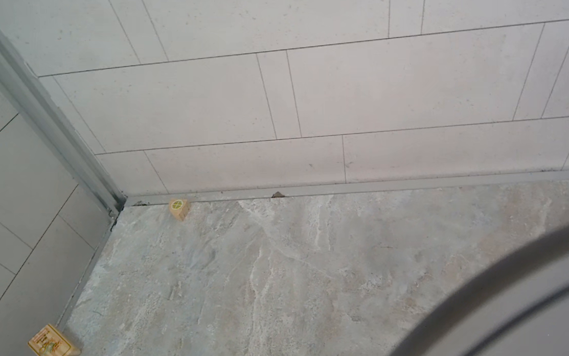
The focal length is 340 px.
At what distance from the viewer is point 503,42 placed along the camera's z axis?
389 mm

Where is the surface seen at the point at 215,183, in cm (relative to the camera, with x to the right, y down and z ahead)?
(-11.3, 1.2, 59.8)

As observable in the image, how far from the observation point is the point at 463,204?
457 mm

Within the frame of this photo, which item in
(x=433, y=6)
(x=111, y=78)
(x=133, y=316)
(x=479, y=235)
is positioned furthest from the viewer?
(x=111, y=78)

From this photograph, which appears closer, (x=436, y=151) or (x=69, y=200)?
(x=436, y=151)

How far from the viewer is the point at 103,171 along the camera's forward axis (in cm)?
60.6

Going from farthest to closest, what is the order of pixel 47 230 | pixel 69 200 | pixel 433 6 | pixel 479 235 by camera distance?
1. pixel 69 200
2. pixel 47 230
3. pixel 479 235
4. pixel 433 6

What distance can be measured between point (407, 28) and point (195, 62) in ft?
0.856

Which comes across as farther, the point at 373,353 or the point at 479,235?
the point at 479,235

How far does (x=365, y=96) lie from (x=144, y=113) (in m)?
0.312

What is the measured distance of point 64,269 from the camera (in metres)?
0.548

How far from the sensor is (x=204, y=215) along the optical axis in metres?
0.545

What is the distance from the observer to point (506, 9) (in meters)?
0.367

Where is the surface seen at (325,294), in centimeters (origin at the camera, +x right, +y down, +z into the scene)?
(5.2, 13.6, 41.1)

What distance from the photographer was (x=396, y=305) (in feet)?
1.250

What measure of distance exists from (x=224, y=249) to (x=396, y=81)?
0.315 m

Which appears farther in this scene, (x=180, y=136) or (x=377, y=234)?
(x=180, y=136)

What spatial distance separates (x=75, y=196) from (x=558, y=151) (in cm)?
74.1

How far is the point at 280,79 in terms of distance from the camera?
1.510 feet

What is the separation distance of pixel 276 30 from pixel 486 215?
1.153ft

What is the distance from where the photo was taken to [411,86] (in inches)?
17.37

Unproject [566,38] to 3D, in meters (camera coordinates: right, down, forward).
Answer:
(0.327, -0.150, 0.376)

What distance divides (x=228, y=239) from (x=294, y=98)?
0.207 m
